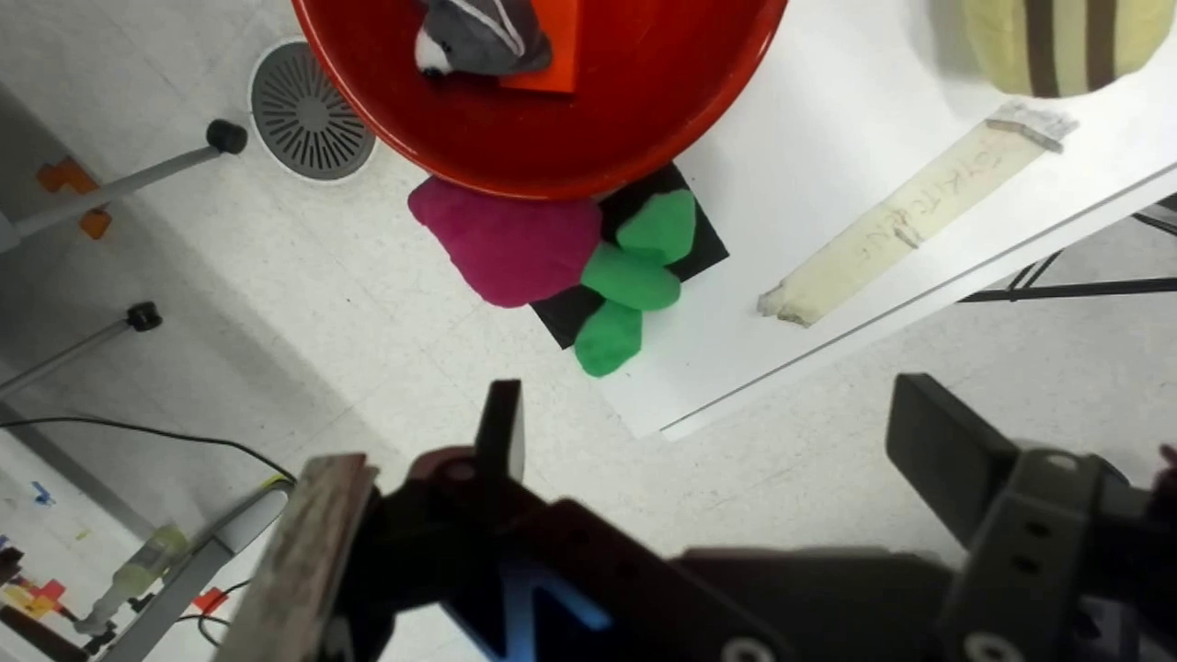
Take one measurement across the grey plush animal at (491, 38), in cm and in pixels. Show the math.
True size ≈ 4.5 cm
Endpoints: (417, 38), (547, 38)
Apparent size = 547 − 417 = 130 px
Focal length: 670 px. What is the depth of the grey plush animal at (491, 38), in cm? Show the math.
Distance = focal length × true size / apparent size = 670 × 4.5 / 130 = 23.2 cm
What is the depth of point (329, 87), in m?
1.18
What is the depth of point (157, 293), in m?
1.43
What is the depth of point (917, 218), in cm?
26.5
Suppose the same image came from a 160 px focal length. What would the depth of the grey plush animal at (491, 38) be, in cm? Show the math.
Distance = focal length × true size / apparent size = 160 × 4.5 / 130 = 5.5 cm
